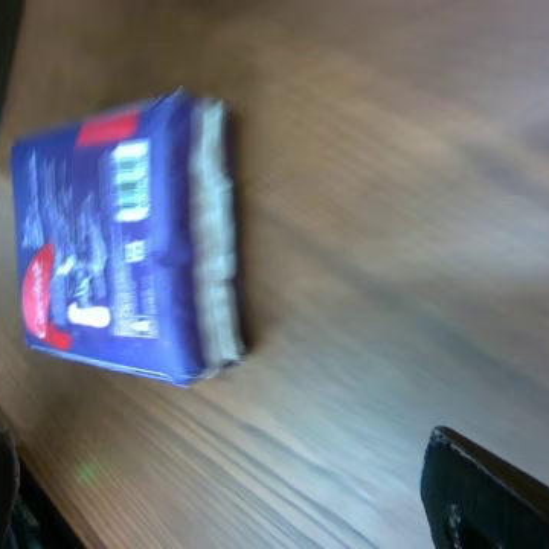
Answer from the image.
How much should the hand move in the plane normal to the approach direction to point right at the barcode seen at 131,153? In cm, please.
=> left 3.8, then up 2.9
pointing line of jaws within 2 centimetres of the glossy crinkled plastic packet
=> no
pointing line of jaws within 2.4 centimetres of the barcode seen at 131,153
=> no
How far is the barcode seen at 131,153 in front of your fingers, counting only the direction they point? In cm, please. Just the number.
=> 14.4
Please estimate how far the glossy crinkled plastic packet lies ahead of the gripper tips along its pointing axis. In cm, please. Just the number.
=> 14.2
